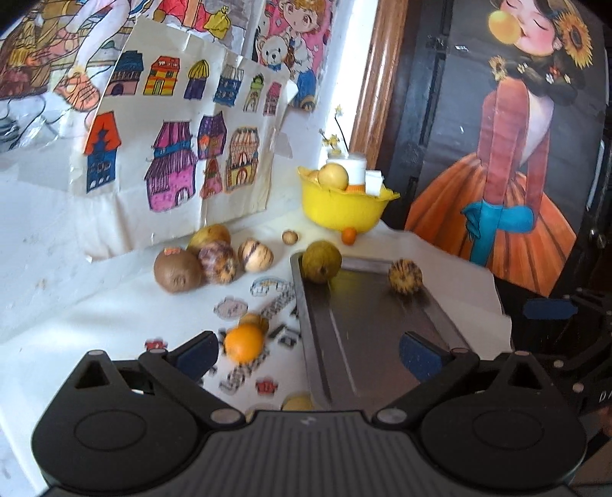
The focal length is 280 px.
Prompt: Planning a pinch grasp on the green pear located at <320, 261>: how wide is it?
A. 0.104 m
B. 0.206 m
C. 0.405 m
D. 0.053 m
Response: D

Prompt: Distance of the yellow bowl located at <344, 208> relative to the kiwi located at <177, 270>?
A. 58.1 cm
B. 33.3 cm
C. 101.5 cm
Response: B

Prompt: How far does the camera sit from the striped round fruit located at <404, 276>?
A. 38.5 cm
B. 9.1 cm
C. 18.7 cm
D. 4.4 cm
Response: A

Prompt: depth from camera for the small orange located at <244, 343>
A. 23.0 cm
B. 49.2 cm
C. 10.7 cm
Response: A

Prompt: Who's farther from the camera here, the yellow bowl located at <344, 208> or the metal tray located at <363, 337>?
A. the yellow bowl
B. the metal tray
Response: A

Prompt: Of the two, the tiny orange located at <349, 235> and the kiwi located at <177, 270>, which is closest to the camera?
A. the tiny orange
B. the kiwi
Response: B

